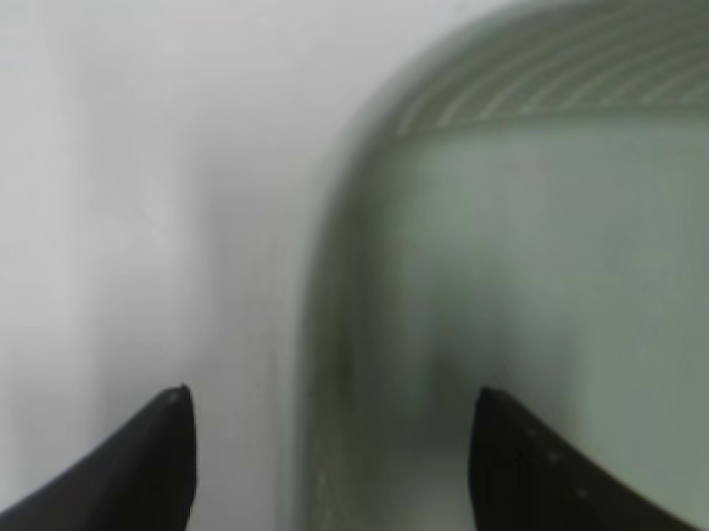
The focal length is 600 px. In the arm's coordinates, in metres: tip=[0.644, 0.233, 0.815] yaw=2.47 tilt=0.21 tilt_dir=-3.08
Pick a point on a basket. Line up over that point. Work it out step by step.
Basket: at (514, 269)
Where the gripper would land: (308, 367)
Error right in the picture ≈ 0.051 m
Error up in the picture ≈ 0.026 m
Picture right, in the arm's axes = (cos(yaw), sin(yaw)) = (cos(2.47), sin(2.47)) = (-0.783, 0.622)
Picture up, in the arm's axes = (-sin(yaw), cos(yaw)) = (-0.622, -0.783)
Move = error right · picture right + error up · picture up = 0.051 · (-0.783, 0.622) + 0.026 · (-0.622, -0.783) = (-0.056, 0.011) m
Goal = tip + move = (0.644, 0.233) + (-0.056, 0.011) = (0.588, 0.244) m
Length of the move = √((-0.056)² + 0.011²) = 0.057 m
Lined up already (within 0.02 m)? 0.057 ≥ 0.02, so no
